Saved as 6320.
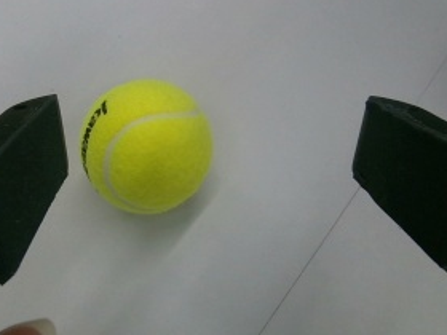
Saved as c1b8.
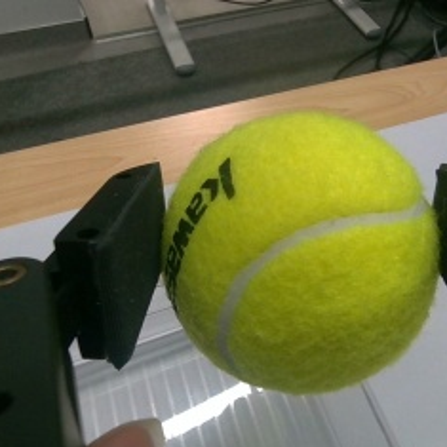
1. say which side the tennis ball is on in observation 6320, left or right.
left
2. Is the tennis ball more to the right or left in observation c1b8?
right
